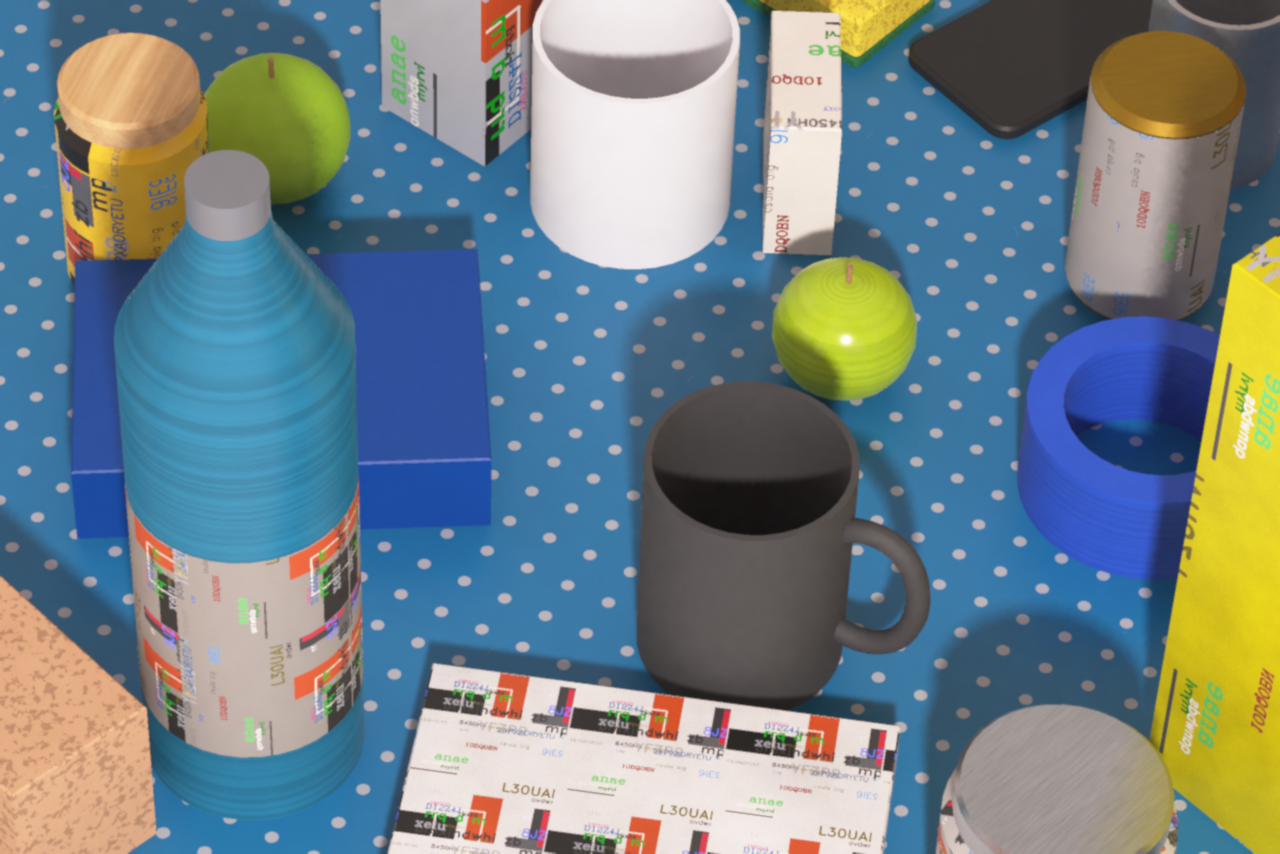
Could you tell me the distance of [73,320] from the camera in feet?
6.58

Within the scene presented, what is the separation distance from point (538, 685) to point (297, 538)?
172 millimetres

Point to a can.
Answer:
(1154, 176)

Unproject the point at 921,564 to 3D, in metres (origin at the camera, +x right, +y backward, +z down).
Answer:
(0.111, -1.817, 0.054)

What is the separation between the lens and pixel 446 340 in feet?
6.39

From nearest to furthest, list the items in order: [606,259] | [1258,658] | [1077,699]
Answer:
[1258,658]
[1077,699]
[606,259]

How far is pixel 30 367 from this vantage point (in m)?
1.99

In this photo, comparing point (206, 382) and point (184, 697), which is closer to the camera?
point (206, 382)

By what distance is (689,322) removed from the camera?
2.02 meters

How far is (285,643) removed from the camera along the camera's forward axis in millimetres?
1749

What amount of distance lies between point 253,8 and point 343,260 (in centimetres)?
21.6

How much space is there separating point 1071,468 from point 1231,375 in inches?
8.94

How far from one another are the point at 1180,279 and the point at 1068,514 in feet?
0.47

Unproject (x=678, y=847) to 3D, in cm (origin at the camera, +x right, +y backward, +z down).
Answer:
(1.5, -179.1, 16.4)

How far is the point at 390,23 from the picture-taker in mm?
2061

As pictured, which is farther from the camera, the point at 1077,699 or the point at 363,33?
the point at 363,33

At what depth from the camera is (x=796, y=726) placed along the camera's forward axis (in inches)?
72.19

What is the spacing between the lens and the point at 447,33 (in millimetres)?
2038
